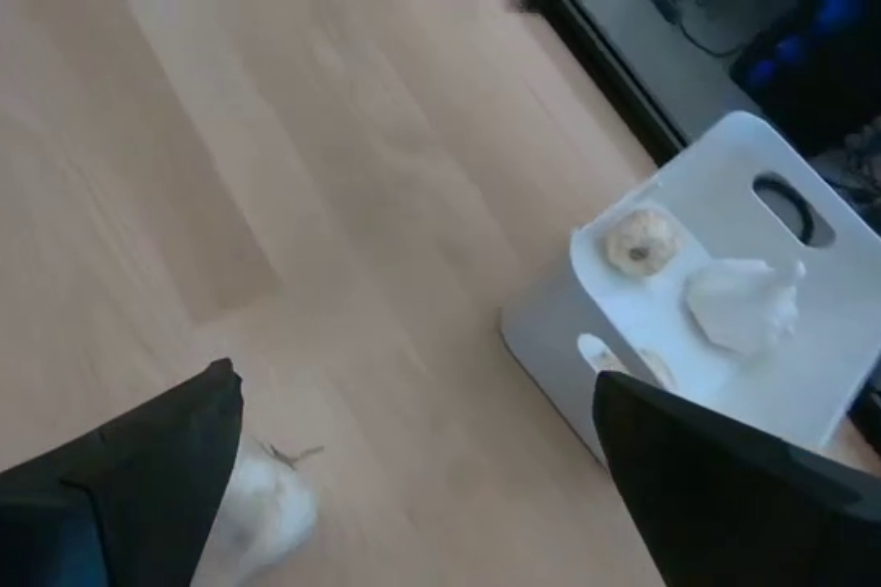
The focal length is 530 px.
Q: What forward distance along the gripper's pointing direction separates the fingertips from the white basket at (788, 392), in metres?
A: 0.146 m
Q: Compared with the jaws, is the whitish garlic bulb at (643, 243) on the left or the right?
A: right
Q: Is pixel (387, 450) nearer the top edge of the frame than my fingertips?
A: no
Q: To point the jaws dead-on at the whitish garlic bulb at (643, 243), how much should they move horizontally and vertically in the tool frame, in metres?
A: 0.142 m to the right, then 0.021 m down
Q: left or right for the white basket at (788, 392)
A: right
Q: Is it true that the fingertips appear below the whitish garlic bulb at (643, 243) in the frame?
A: yes
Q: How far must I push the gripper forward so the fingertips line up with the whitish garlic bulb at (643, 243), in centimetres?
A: 19.9 cm
